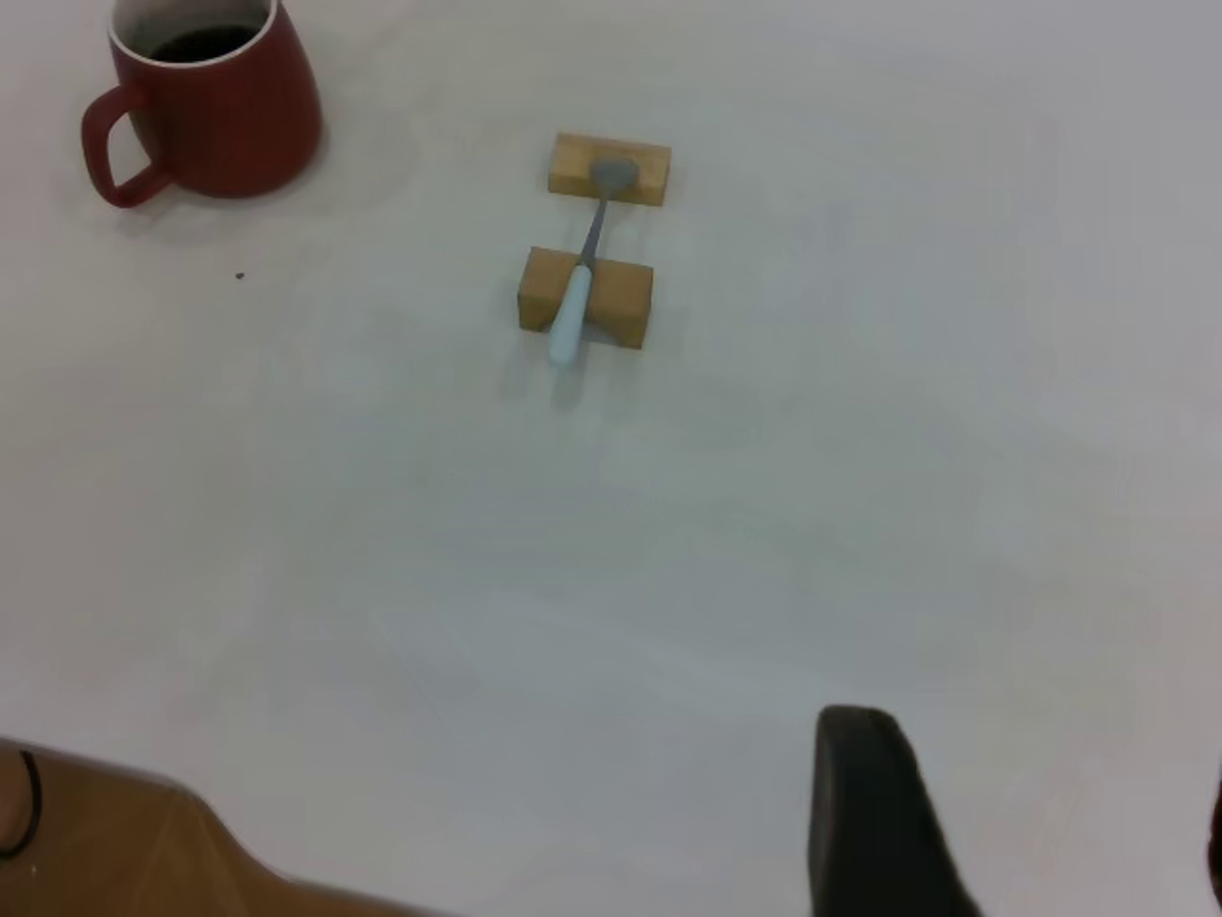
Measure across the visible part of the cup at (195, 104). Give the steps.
True size ≈ 10.7 cm
Opposite edges: (92, 104), (319, 104)
Size in the image = 319 - 92 = 227 px
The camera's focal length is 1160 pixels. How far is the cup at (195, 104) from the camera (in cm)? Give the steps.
Depth = focal length * true size / size in the image = 1160 * 10.7 / 227 = 54.7 cm
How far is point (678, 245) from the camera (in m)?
0.59
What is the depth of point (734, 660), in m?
0.49
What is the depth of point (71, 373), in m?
0.54
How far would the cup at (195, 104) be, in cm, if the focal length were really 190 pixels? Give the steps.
Depth = focal length * true size / size in the image = 190 * 10.7 / 227 = 9.0 cm
